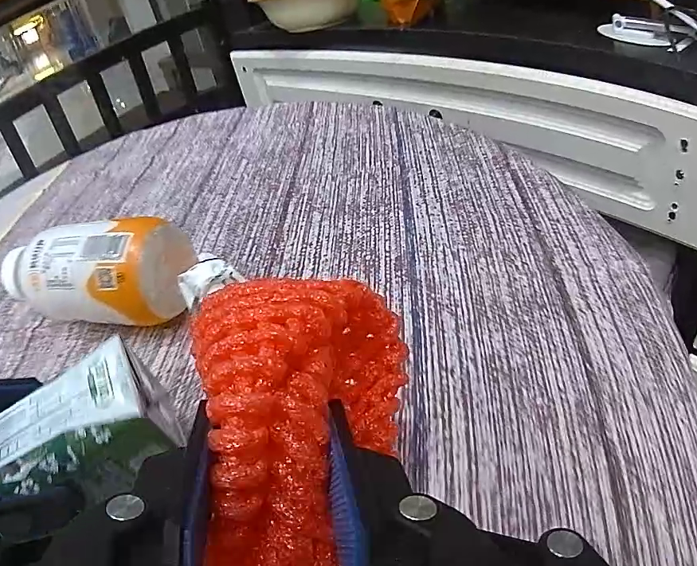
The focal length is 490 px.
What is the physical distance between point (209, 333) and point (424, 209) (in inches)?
8.59

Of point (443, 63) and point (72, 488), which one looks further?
point (443, 63)

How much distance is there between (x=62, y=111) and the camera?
113.7 cm

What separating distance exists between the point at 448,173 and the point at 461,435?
0.671 ft

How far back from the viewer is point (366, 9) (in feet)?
2.233

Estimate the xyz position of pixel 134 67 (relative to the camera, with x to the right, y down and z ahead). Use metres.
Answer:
(-0.600, -0.638, 1.229)

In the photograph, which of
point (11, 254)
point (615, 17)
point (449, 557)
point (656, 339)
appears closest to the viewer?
point (449, 557)

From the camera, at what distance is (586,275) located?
23.6cm

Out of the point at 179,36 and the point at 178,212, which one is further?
the point at 179,36

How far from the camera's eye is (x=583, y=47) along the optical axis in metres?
0.417

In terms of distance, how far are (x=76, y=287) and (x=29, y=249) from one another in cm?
5.8

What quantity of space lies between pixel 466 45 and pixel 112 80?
111.7 centimetres

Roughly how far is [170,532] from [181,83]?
60.74 inches

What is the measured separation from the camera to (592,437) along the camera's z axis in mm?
170

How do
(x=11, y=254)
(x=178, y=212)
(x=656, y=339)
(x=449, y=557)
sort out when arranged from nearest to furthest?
(x=449, y=557)
(x=656, y=339)
(x=11, y=254)
(x=178, y=212)

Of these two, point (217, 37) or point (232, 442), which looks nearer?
point (232, 442)

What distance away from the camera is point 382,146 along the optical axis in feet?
1.269

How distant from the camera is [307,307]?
0.372 ft

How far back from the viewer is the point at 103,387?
15.0cm

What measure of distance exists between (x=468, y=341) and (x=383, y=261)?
76 millimetres

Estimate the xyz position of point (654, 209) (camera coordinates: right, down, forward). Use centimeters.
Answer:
(32.6, -7.7, 44.1)

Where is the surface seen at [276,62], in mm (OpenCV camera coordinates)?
(-105, -355, 726)

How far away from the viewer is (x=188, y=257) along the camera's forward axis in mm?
260
